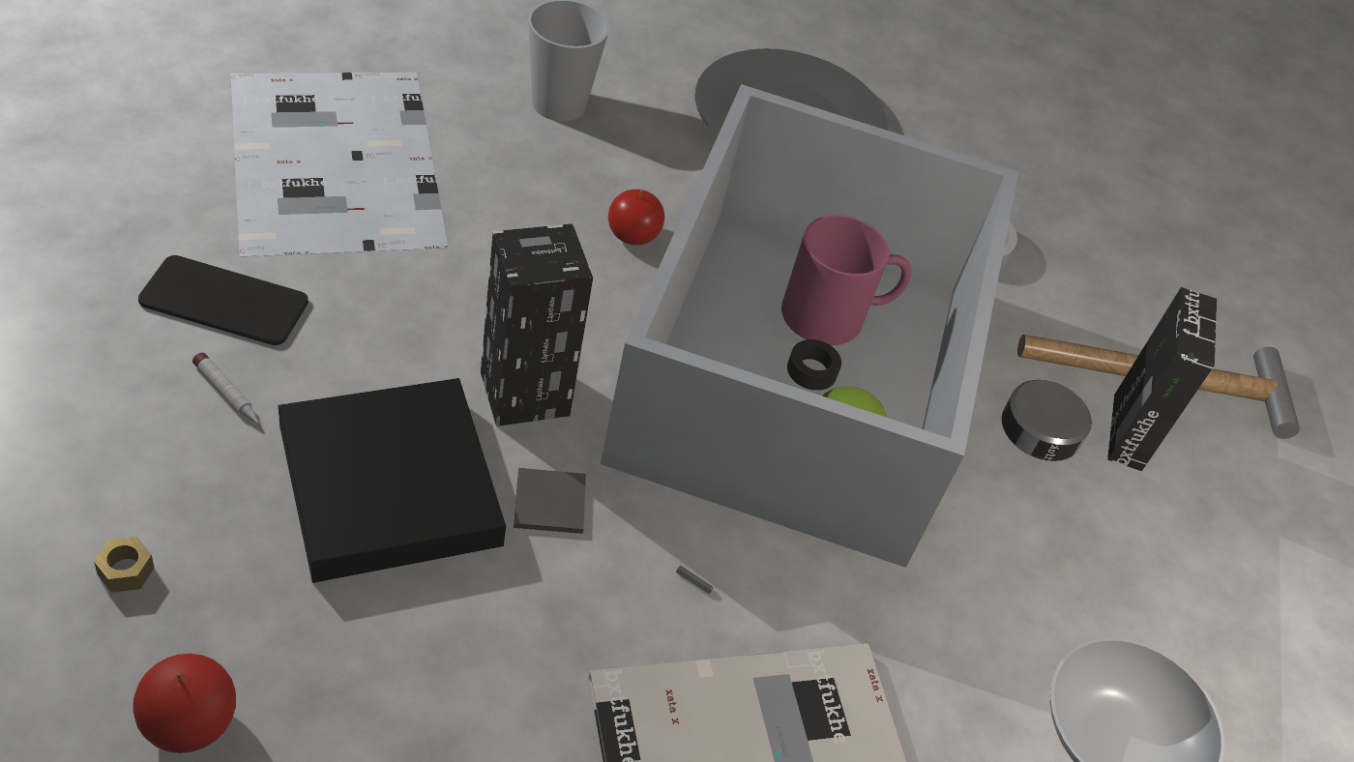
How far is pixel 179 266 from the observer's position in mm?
1366

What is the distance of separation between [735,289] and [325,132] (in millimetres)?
491

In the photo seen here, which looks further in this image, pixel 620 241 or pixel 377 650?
pixel 620 241

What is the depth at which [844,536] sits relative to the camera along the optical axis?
1.275 meters

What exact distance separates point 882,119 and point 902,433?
0.655 meters

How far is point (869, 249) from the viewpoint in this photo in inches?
56.69

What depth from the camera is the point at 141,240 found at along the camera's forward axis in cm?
139.1

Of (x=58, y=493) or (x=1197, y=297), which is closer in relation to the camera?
(x=58, y=493)

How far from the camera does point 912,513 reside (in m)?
1.226

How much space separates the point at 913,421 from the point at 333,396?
57.0cm

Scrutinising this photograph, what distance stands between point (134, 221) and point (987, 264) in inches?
33.56

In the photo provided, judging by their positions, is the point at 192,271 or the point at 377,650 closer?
the point at 377,650

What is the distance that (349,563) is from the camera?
1.164 m

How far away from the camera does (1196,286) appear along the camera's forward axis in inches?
63.59

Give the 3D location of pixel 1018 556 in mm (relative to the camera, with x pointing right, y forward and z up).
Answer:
(324, 1312, -166)

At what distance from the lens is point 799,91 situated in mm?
1730

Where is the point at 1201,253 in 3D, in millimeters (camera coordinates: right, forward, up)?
(628, 1657, 152)
